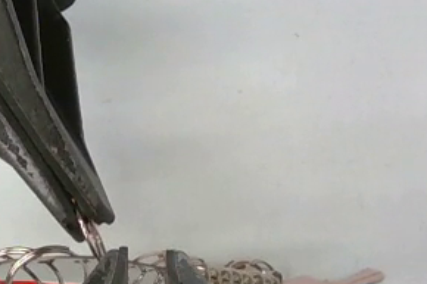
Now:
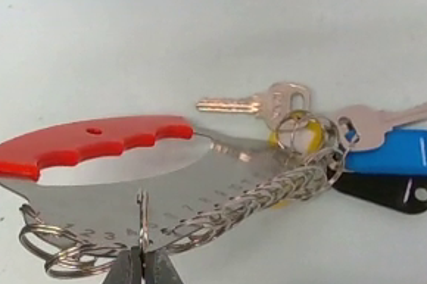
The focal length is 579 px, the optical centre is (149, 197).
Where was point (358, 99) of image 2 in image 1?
[309, 260]
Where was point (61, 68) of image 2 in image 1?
[37, 210]
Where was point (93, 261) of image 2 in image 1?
moved
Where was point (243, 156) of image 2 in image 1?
out of view
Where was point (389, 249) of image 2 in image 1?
out of view
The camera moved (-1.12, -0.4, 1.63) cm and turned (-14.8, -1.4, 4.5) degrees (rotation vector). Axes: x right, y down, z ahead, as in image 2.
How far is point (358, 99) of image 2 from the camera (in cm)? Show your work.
Match in image 1: (309, 260)
Lens distortion: small
With the camera's turn undone = (309, 260) rotated by (14.8, 1.4, -4.5) degrees = (324, 96)
Parallax in x = 324 − 358 = -34 px
Pixels from centre = 324 − 149 = 175 px
Depth = (focal length × move right − pixels from centre × move ahead) ÷ parallax = (579 × (-1.12) − 175 × 1.63) ÷ (-34) = (-648.48 − 285.25) ÷ (-34) = -933.73 ÷ (-34) = 27.5 cm
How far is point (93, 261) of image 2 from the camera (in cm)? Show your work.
Match in image 1: it moved, so can't triangulate
Depth ≈ 15.0 cm
